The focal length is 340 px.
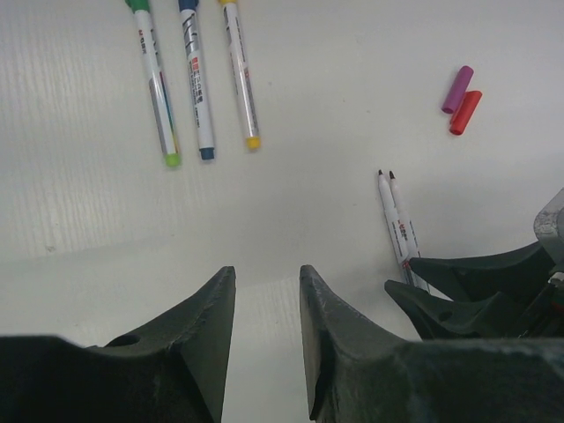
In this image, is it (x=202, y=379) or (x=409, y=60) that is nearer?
(x=202, y=379)

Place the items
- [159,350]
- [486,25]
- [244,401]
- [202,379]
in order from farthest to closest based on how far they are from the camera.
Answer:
[486,25] > [244,401] > [202,379] > [159,350]

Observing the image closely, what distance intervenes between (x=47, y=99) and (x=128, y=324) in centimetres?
15.6

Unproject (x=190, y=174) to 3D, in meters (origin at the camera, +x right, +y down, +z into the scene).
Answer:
(-0.067, -0.028, 0.241)

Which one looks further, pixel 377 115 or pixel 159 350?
pixel 377 115

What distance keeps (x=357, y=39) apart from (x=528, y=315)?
0.228 m

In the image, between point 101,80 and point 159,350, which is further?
point 101,80

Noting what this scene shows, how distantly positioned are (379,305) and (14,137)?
0.951ft

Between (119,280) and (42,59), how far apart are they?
148 millimetres

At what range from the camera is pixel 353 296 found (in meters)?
0.284

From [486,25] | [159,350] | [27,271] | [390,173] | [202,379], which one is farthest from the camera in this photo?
[486,25]

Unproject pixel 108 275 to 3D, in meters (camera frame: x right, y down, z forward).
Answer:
(-0.120, 0.041, 0.229)

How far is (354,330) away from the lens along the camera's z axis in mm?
79

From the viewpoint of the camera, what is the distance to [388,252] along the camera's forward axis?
29.2cm

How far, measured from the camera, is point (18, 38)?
207mm

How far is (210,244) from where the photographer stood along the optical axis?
0.812ft

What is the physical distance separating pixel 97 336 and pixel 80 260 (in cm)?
5.3

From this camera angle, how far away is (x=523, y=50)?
0.324 m

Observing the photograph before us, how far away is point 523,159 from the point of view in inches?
13.03

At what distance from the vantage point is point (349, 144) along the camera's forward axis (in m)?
0.275

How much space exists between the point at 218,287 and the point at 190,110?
165 millimetres

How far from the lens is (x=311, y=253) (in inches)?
10.67

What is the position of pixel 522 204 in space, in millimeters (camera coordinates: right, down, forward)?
(232, -10, 334)
